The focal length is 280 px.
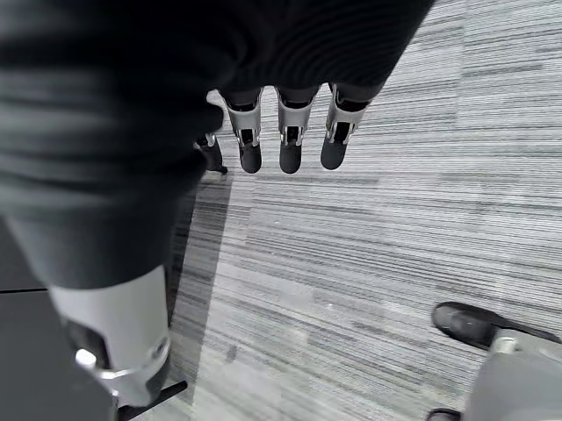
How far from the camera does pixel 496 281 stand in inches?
18.75

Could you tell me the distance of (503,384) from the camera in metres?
0.277

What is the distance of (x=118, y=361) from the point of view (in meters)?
0.070

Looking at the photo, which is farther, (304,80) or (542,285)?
(542,285)

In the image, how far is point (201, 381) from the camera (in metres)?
0.779

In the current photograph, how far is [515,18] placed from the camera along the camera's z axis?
0.503 metres

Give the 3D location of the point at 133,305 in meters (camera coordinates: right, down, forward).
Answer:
(-0.031, 0.020, 0.066)

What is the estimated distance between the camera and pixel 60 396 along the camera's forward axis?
0.486 meters

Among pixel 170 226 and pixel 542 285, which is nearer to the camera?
pixel 170 226

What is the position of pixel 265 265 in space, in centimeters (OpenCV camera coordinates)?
(0.1, 11.3, 72.1)

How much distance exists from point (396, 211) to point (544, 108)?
0.294 meters

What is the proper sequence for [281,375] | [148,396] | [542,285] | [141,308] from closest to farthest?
1. [141,308]
2. [148,396]
3. [542,285]
4. [281,375]

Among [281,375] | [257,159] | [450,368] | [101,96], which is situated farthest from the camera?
[281,375]

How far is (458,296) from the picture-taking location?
502 mm

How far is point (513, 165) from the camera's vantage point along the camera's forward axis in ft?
1.585

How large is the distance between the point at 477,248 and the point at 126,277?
1.972ft

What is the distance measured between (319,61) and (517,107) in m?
0.624

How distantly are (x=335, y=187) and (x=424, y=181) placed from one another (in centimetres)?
18.0

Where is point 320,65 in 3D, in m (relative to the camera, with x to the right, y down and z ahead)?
(0.015, -0.043, 0.077)

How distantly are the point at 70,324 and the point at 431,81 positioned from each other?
710 mm

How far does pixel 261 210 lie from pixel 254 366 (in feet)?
1.309

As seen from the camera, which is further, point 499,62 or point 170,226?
point 499,62

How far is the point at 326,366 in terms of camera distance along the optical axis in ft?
1.994
